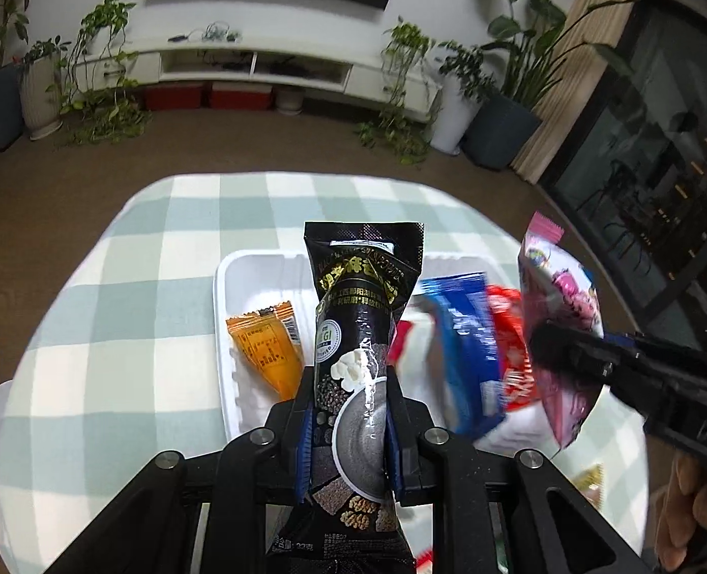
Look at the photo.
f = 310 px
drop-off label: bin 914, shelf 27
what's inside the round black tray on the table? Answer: the tray is white, not black, and it holds snack packets
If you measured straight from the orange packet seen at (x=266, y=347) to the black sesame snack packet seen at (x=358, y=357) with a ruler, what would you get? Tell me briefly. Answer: 9.8 cm or so.
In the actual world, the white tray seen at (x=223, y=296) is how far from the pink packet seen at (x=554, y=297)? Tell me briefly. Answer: Straight line: 19.5 cm.
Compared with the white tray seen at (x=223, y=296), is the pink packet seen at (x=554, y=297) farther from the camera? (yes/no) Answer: No.
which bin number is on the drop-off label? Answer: bin 914
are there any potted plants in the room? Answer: yes, there are several
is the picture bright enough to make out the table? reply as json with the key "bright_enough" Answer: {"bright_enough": true}
